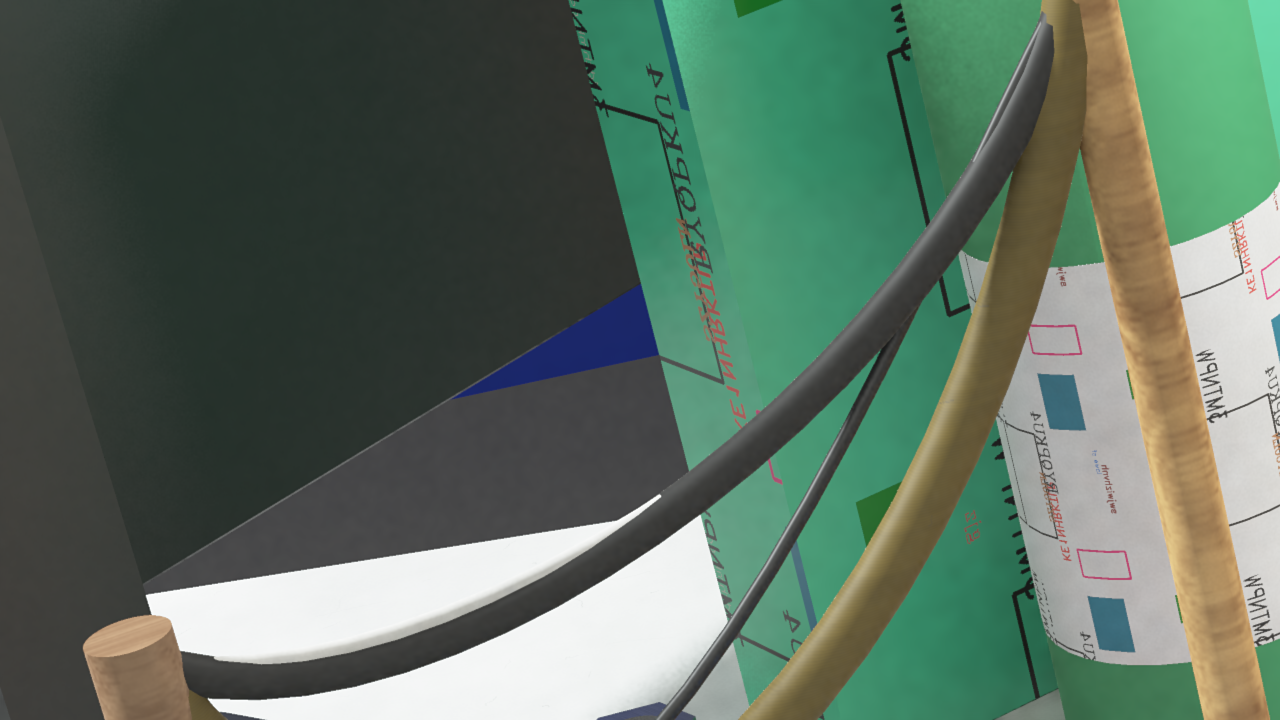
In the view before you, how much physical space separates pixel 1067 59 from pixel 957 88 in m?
0.25

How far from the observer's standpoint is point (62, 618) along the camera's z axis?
3.994ft

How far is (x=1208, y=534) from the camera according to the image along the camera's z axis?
0.93 meters

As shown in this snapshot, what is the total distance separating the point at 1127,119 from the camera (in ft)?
2.94

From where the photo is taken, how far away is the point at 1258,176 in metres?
1.15

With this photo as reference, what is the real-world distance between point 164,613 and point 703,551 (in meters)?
0.19

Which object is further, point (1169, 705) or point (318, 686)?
point (1169, 705)

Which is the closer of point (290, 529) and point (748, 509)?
point (748, 509)

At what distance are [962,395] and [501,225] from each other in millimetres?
476

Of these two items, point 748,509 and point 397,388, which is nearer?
point 748,509

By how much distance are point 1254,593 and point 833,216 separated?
15.3cm

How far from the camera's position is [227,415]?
129.1 cm

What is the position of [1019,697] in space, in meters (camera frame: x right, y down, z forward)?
(0.108, 0.096, 1.271)

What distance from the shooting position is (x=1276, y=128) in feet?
4.19

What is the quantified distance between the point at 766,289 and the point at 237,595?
35.4cm

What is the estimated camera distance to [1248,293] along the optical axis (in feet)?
3.78

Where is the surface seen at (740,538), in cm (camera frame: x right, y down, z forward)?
(2.8, 5.0, 125.6)

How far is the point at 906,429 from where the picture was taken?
123.4 centimetres

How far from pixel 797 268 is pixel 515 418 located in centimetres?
238.4

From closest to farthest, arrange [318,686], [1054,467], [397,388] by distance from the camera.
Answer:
[318,686]
[1054,467]
[397,388]

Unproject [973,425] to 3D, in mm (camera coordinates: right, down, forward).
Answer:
(68, 13, 906)

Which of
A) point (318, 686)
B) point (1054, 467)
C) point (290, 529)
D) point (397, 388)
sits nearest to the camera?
point (318, 686)

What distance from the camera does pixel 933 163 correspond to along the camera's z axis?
1.22 metres
